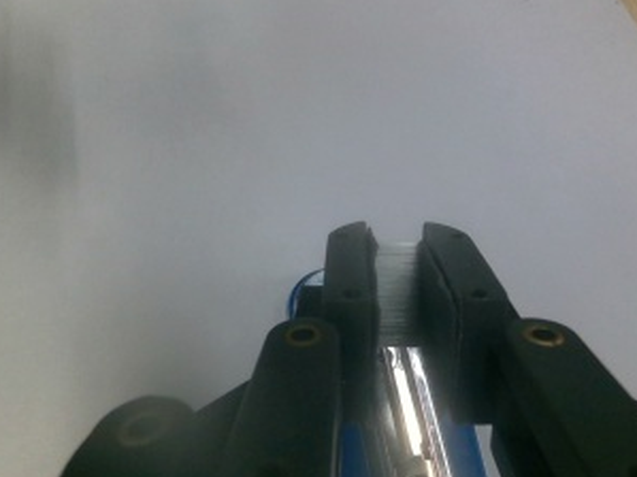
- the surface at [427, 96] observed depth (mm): 231
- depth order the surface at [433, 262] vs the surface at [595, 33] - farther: surface at [595, 33]
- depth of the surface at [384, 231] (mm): 199
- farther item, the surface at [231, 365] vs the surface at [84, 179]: surface at [84, 179]
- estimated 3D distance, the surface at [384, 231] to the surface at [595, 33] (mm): 179
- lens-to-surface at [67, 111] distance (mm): 231
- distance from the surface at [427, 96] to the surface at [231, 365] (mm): 158
